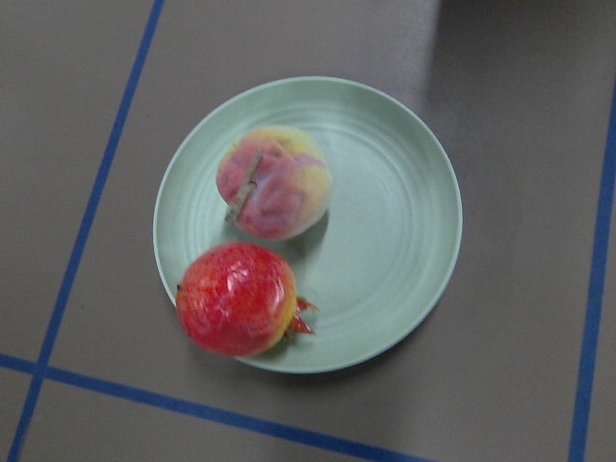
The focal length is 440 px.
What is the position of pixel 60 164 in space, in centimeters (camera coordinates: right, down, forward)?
(-22.2, -5.9, 39.8)

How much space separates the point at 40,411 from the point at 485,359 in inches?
13.76

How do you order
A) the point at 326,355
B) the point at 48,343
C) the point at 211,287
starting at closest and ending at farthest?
1. the point at 211,287
2. the point at 326,355
3. the point at 48,343

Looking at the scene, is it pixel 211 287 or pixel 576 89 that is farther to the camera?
pixel 576 89

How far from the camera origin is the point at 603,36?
0.36 meters

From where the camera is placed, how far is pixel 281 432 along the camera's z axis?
0.33 meters

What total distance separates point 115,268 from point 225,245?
0.13 meters

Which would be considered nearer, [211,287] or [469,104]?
[211,287]

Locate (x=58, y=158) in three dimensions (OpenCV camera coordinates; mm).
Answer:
(-225, -64, 399)

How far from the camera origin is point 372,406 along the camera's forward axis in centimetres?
32.6

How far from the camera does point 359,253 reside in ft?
1.13

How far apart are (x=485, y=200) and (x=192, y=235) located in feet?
0.76

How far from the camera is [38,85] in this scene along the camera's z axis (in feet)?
1.37

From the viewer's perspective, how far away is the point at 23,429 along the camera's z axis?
35.5 cm

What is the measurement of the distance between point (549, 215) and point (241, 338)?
0.25 meters

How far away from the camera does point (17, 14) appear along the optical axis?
0.44 metres

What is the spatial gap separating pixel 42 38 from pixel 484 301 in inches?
18.34

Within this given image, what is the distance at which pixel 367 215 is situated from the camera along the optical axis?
1.146 ft

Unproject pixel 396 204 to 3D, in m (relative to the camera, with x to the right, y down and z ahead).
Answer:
(0.069, -0.019, 0.347)

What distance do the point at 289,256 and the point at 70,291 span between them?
188 millimetres

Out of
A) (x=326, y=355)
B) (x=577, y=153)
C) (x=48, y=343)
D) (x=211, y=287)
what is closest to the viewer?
(x=211, y=287)

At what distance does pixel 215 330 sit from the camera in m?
0.27

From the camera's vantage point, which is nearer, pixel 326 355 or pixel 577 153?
pixel 326 355
